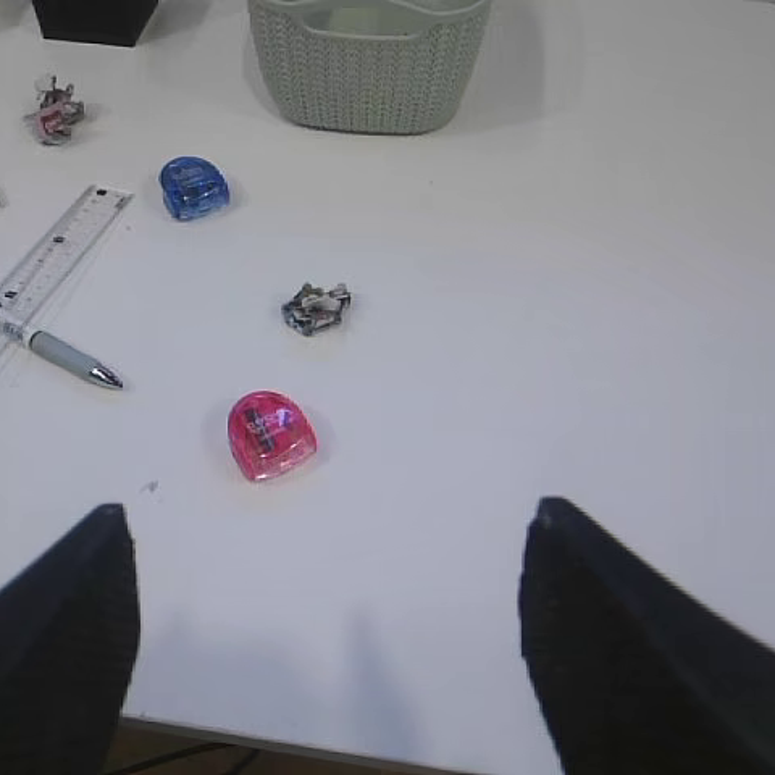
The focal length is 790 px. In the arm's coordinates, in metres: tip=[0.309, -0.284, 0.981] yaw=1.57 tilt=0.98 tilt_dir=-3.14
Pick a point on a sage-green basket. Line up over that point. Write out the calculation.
Sage-green basket: pixel (349, 65)
Where the gripper would land: (316, 716)
Offset right in the picture ≈ 0.022 m
Offset up in the picture ≈ 0.360 m
Picture right, in the arm's axes = (cos(yaw), sin(yaw)) = (cos(1.57), sin(1.57)) = (0.001, 1.000)
Picture up, in the arm's axes = (-sin(yaw), cos(yaw)) = (-1.000, 0.001)
Move = offset right × picture right + offset up × picture up = 0.022 × (0.001, 1.000) + 0.360 × (-1.000, 0.001) = (-0.360, 0.022) m
Target = tip + move = (0.309, -0.284) + (-0.360, 0.022) = (-0.051, -0.262) m
Length of the move = √((-0.360)² + 0.022²) = 0.361 m
Lined up to begin with (within 0.02 m)? 0.361 ≥ 0.02, so no
